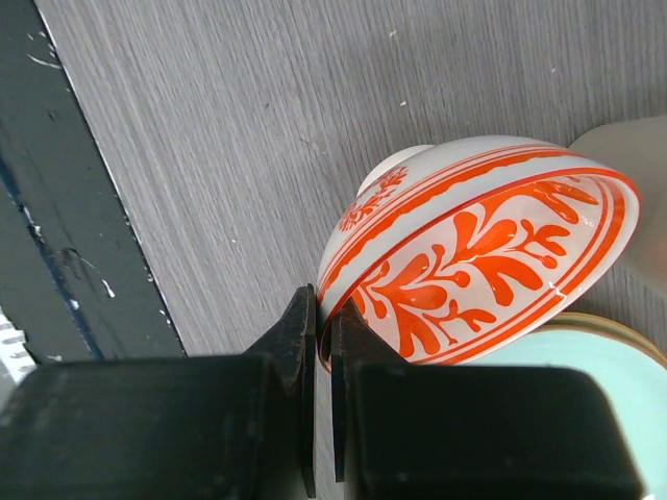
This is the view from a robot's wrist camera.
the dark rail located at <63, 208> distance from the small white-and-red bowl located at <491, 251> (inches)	9.5
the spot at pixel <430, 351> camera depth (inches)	6.6
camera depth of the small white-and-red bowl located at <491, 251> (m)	0.167
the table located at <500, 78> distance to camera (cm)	21.1
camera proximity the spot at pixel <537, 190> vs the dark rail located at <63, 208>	spot at pixel <537, 190>
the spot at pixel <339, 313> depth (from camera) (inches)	4.5
